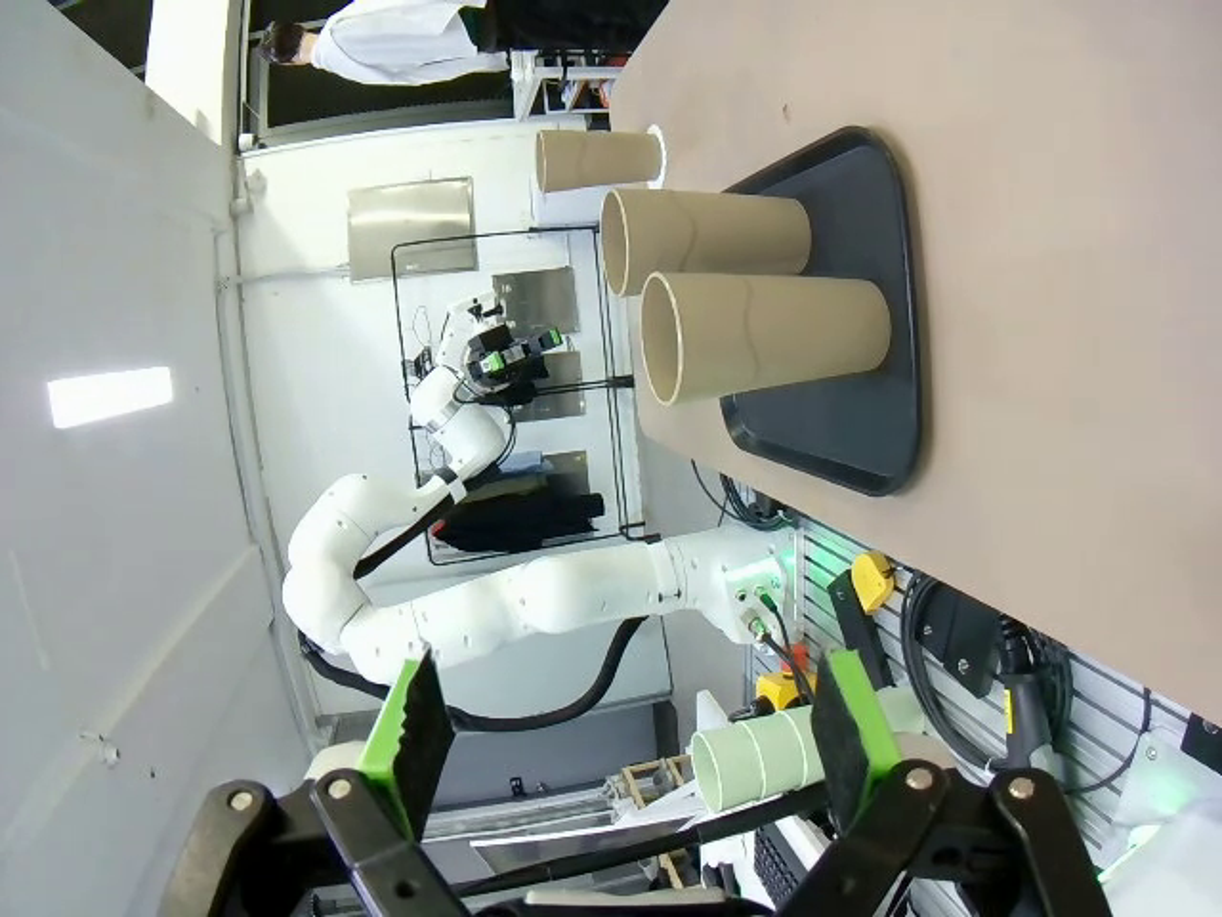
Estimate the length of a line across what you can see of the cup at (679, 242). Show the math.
Physical size: about 17.1 cm
Endpoints: (602, 242), (810, 242)
Size in pixels = 810 - 602 = 208 px
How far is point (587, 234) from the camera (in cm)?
418.2
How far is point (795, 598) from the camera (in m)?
0.94
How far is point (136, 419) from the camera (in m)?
2.56
